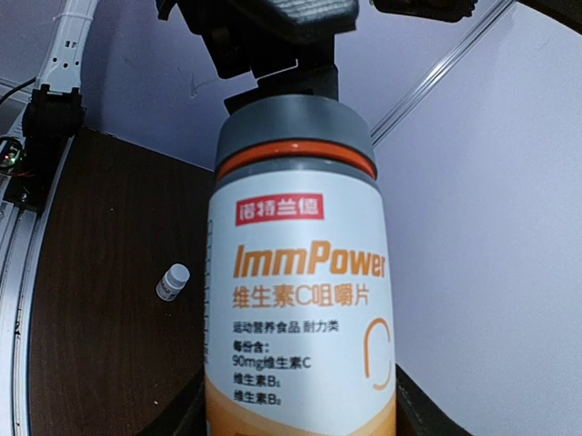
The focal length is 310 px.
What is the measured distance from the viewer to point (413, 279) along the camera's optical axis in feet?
2.330

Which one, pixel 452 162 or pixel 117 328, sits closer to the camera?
pixel 117 328

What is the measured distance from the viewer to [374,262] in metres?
0.069

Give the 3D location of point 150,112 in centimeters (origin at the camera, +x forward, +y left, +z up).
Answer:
(60.4, 32.0, 22.9)

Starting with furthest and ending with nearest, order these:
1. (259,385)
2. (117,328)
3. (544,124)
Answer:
1. (544,124)
2. (117,328)
3. (259,385)

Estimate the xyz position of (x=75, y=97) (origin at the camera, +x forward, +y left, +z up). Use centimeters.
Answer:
(32.9, 30.3, 16.3)

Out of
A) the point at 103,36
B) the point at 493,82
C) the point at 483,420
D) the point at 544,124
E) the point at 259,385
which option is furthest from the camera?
the point at 493,82

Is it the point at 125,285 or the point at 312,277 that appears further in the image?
the point at 125,285

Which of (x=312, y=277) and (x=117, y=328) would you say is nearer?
(x=312, y=277)

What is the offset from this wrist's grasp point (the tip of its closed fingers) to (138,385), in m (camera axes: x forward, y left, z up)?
(0.209, 0.192, -0.151)

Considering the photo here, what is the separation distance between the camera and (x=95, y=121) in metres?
0.559

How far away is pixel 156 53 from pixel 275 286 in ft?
2.044

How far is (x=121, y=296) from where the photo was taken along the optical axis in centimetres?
36.8

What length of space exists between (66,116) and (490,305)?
83.8 centimetres

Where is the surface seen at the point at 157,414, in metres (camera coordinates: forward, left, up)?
(0.290, 0.165, -0.238)

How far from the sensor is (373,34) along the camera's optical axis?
0.634 metres

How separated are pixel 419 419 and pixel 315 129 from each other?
78 mm

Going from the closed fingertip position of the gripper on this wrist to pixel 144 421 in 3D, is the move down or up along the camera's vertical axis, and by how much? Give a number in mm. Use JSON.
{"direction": "down", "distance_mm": 185}

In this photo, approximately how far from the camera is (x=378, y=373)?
0.060 m

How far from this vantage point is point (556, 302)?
452 millimetres

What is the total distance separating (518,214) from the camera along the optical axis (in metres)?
0.558

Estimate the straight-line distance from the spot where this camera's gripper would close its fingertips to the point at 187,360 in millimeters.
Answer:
348

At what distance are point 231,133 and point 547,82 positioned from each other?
84.1cm

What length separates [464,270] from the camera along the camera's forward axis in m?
0.624

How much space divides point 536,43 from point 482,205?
1.608ft

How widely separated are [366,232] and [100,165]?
57.1cm

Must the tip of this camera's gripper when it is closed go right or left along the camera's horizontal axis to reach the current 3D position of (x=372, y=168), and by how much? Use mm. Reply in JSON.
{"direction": "right", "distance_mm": 19}
